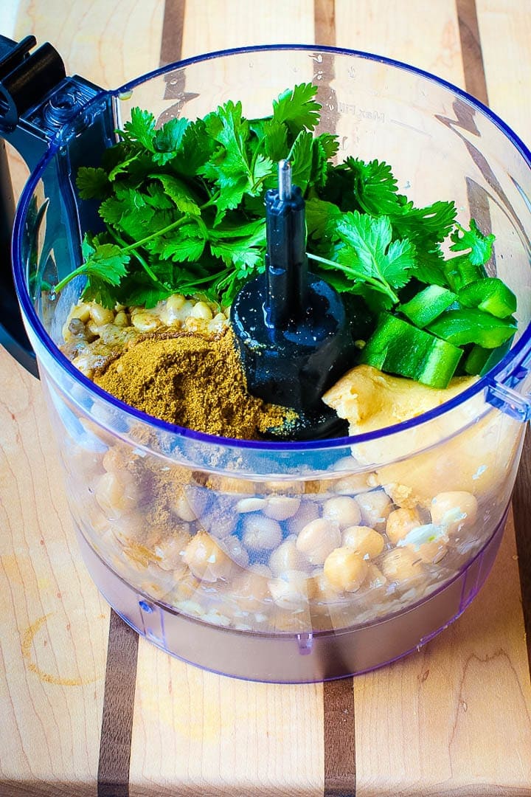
Measured across, the chickpea at pixel (318,539) comes to 1.1 cm.
